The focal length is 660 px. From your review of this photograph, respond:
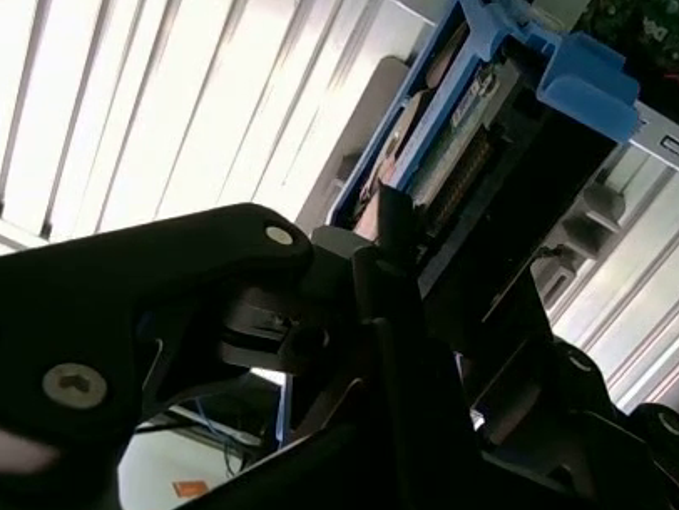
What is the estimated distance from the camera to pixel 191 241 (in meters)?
0.101

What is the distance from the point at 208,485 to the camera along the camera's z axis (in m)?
1.614

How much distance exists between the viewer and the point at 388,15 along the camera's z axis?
44.5 centimetres

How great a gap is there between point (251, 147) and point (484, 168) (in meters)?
0.390

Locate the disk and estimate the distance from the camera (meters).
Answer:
[581,77], 0.111 meters

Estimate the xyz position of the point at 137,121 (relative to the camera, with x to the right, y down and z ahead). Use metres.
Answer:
(-0.146, -0.097, 0.505)

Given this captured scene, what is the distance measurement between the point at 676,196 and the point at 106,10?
16.49 inches

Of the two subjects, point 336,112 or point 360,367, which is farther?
point 336,112

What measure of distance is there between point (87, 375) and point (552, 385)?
0.074 meters

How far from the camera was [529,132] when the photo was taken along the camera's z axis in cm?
12.1

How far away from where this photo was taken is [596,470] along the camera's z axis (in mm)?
86

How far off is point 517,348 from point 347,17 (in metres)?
0.369

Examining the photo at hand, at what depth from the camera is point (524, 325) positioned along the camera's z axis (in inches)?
5.06

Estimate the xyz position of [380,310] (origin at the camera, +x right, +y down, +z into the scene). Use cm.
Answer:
(0.6, 0.9, 10.1)

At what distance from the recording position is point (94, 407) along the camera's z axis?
71 mm

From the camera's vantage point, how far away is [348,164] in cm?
48.0

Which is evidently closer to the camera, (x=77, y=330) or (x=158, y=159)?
(x=77, y=330)

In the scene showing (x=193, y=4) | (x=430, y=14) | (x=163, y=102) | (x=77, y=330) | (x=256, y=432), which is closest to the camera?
(x=77, y=330)
